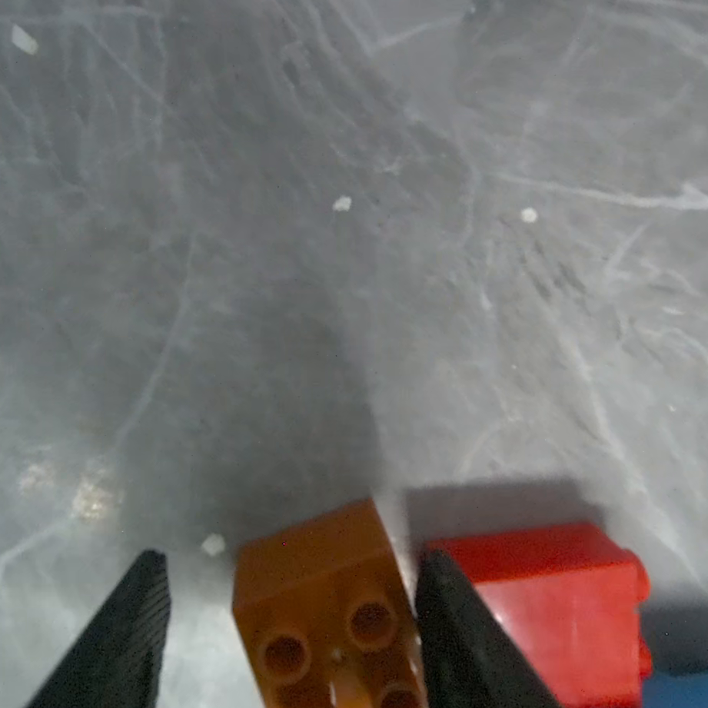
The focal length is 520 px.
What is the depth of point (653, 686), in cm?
10.9
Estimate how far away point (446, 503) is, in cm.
11.2
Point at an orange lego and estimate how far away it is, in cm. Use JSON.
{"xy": [322, 613], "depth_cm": 9.1}
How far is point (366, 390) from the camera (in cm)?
11.0
